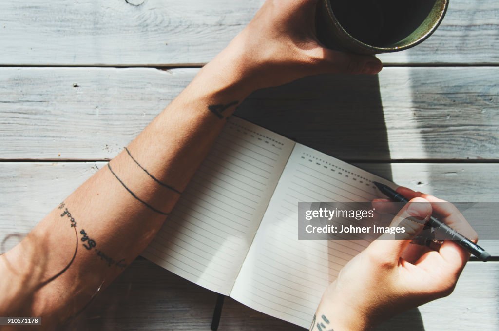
Answer this for the image: pixel <425, 54> closer to the camera than the black pen at <438, 225>? (Y/N)
N
Say the depth of pixel <102, 230>.
46.1 centimeters
i need the depth for the notebook page at <293, 259>
50.4 centimeters
Depth reading at pixel <431, 62>?
54.7 centimeters
So how far away from us is pixel <13, 116> in this picture?
53.7 centimeters
What is the distance between the notebook page at <293, 259> and the black pen at <438, 225>, measured point to point?
15.6 centimeters
